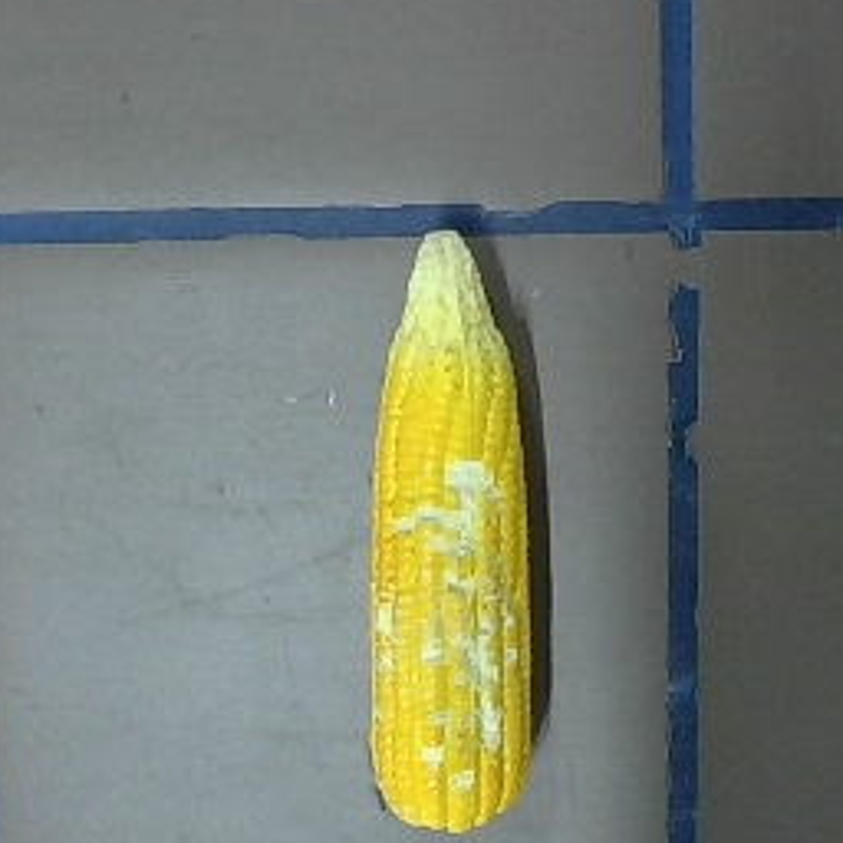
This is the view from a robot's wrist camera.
required jaw opening for the corn: 5 cm.
the corn tip-to-tip length: 19 cm.
the corn depth from viewpoint: 45 cm.
